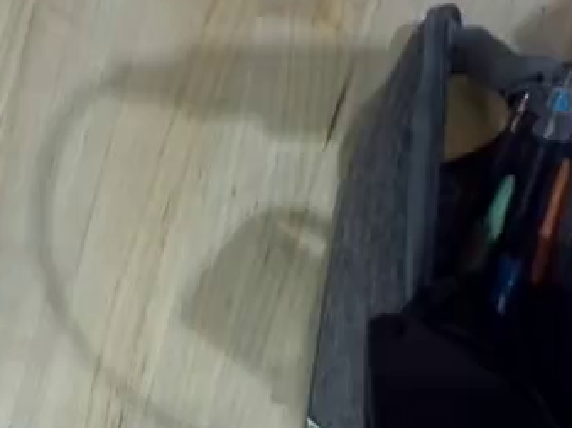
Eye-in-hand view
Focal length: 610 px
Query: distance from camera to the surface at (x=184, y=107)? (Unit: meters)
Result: 0.280
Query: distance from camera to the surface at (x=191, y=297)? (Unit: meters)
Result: 0.285
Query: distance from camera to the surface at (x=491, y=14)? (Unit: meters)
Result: 0.268
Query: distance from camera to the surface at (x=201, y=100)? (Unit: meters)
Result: 0.279
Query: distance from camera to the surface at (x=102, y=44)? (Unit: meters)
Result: 0.280
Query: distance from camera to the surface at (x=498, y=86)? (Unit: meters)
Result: 0.237
